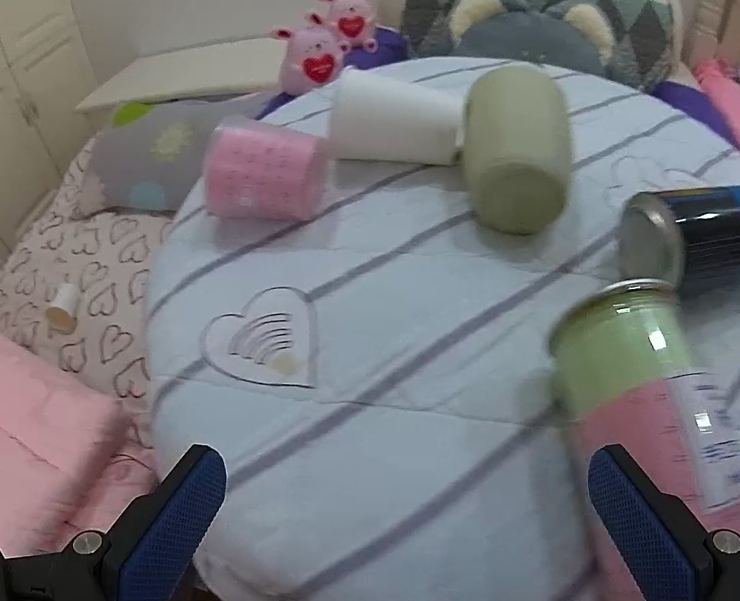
Measured point to point, the sage green cup near (514, 152) and point (310, 209) are 5.1 in apart.
Along the camera's viewing axis, the green-and-pink can near (636, 417) is 5.2 in out.
Measured from the camera, the pale blue striped cloth near (386, 367) is 8.4 in away.
The white cup near (396, 116) and point (595, 554) sit about 10.8 in from each other.
Along the camera's viewing axis, the pink cup near (264, 170) is 9.9 in out.
Measured point to point, the green-and-pink can near (636, 417) and the pink cup near (264, 170) are 9.1 in apart.
In camera coordinates, the white cup near (396, 116) has a depth of 10.9 in.
From the camera's viewpoint, the farther of the sage green cup near (514, 152) and point (278, 431) is the sage green cup near (514, 152).
